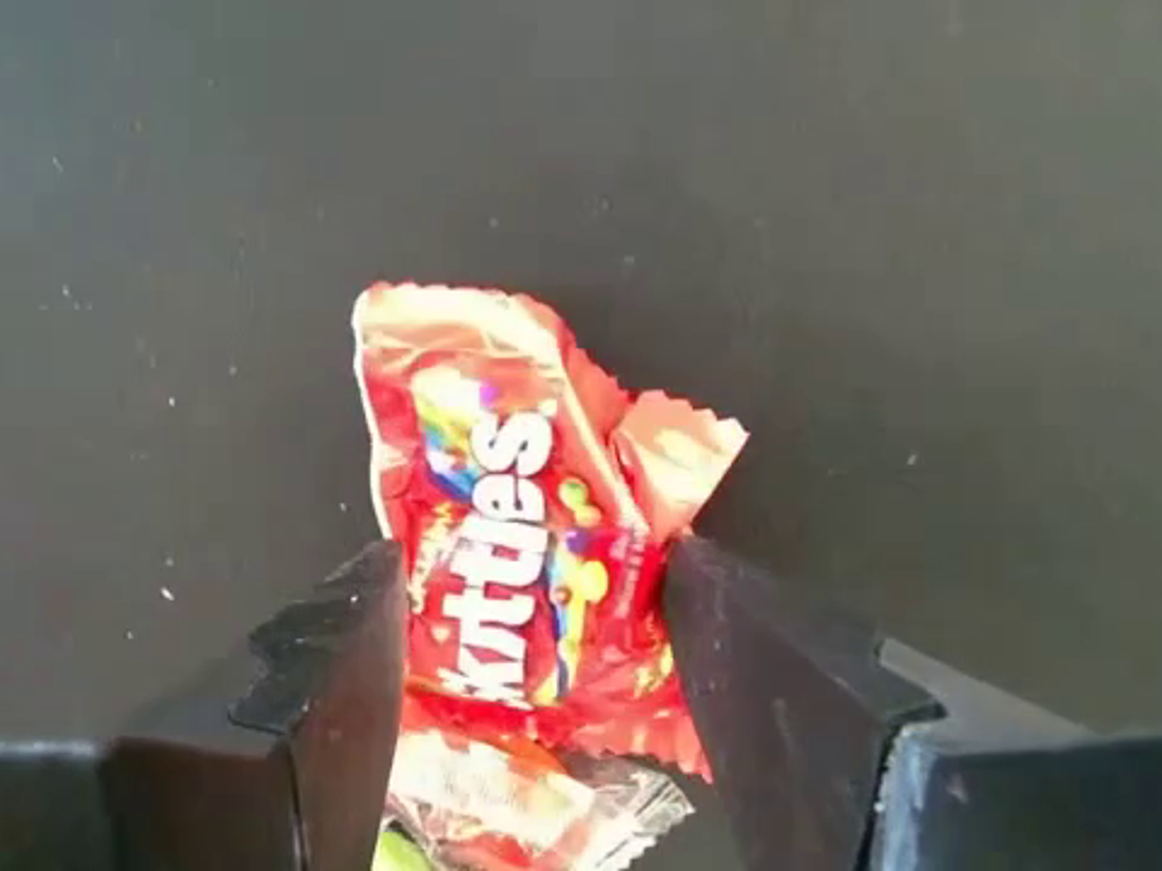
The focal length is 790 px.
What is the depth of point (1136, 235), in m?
0.105
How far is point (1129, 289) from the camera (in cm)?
10.6
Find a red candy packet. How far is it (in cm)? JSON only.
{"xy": [548, 473], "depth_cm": 10.5}
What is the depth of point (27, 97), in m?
0.140
